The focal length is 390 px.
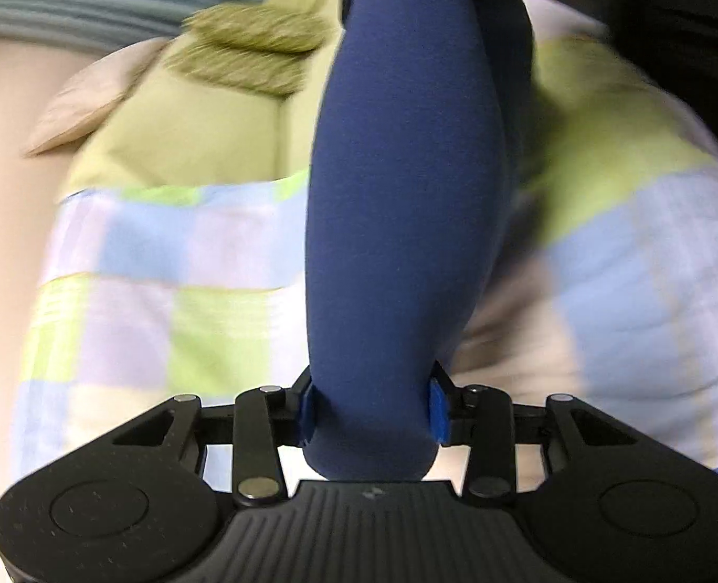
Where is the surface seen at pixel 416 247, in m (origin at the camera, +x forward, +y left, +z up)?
(0.108, -0.016, 0.012)

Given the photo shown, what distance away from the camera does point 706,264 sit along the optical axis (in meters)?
0.15

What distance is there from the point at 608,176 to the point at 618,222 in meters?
0.03

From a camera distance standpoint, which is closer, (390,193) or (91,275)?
(390,193)

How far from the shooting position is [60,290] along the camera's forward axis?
1.632 ft

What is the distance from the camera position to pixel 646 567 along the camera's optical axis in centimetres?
3.3

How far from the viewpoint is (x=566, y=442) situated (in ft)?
0.23

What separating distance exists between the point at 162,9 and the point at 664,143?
5.186ft

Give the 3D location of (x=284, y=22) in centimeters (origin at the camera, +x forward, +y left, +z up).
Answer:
(78.3, 19.0, 65.2)

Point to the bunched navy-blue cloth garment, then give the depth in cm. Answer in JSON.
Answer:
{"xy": [402, 212], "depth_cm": 10.5}

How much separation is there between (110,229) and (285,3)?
0.95 m

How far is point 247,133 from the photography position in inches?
30.97

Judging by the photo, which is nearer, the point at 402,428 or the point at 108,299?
the point at 402,428

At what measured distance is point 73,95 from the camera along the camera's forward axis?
893 millimetres

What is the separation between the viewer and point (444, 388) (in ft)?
0.38

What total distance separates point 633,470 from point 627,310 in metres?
0.18

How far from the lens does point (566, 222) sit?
0.23m
